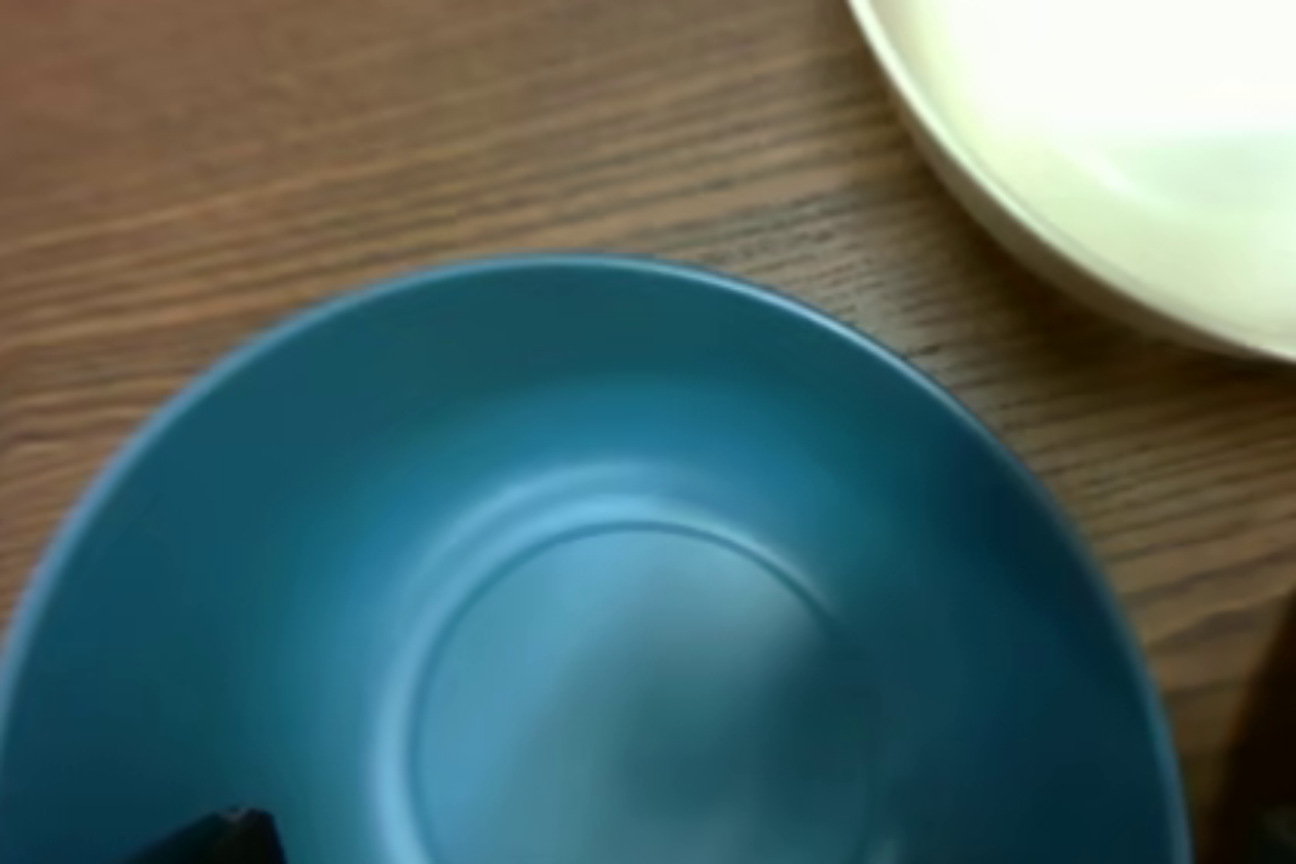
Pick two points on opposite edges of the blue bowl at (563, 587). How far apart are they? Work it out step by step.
Real size ≈ 15.7 cm
Edges: (1, 658), (1137, 658)
Apparent size = 1137 - 1 = 1136 px
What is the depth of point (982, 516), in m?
0.148
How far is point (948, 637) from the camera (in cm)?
17.2
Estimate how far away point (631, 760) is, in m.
0.198
